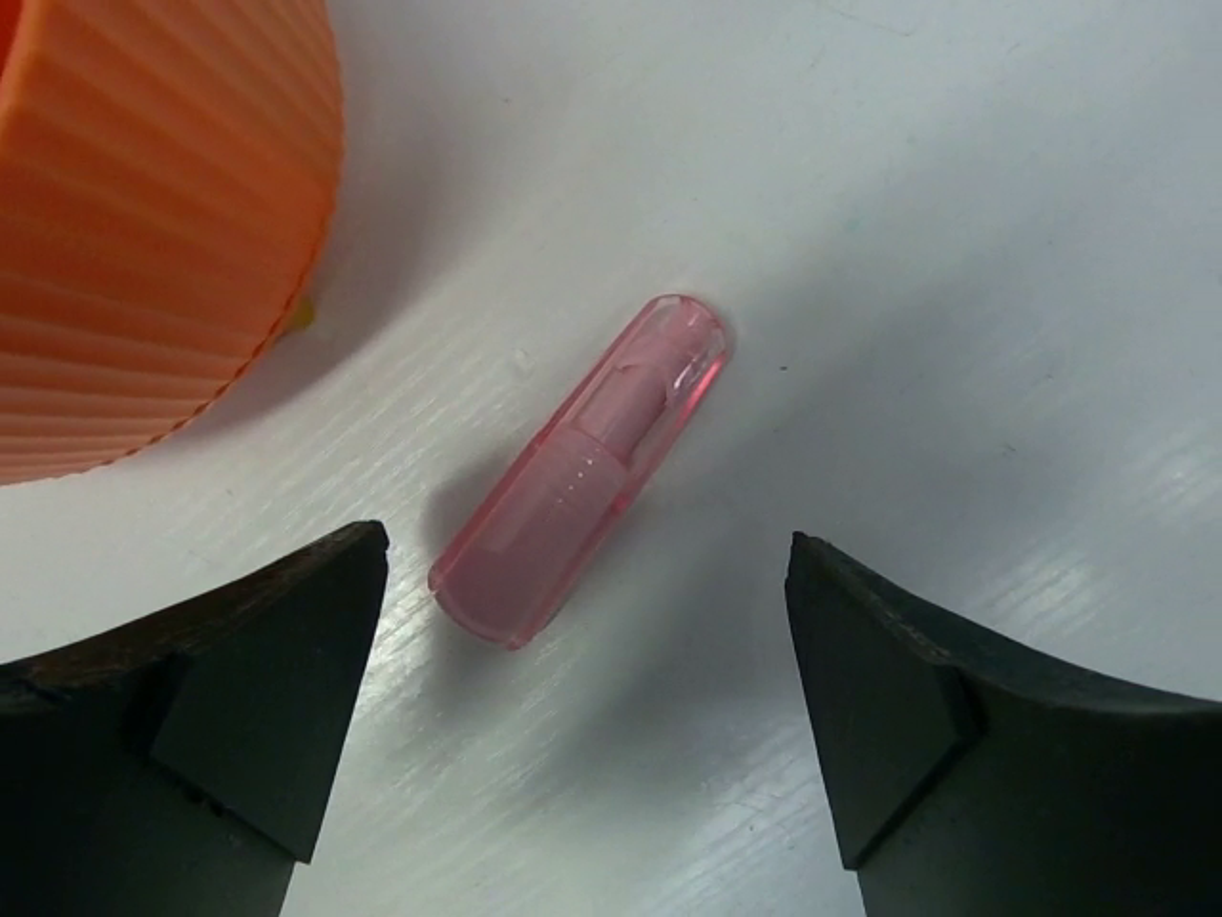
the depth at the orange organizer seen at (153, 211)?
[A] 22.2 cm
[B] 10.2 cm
[B] 10.2 cm
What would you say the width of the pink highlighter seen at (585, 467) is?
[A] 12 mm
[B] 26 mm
[B] 26 mm
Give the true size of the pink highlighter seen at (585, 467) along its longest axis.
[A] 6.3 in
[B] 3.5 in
[B] 3.5 in
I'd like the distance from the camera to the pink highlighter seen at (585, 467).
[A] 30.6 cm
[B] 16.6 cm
[B] 16.6 cm
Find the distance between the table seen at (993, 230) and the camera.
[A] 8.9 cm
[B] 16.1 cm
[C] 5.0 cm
[B] 16.1 cm
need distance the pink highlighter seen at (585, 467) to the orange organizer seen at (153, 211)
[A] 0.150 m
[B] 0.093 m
[B] 0.093 m
